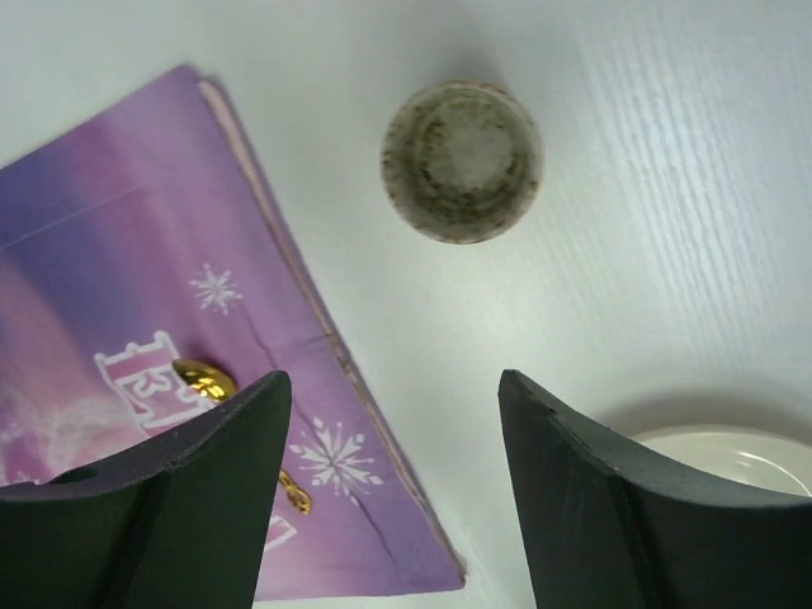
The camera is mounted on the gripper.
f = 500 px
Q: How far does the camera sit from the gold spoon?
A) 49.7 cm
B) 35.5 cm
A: B
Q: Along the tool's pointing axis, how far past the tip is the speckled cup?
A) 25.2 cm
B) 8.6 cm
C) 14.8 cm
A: C
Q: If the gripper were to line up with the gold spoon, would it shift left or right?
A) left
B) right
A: A
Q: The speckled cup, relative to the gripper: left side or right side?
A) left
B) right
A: B
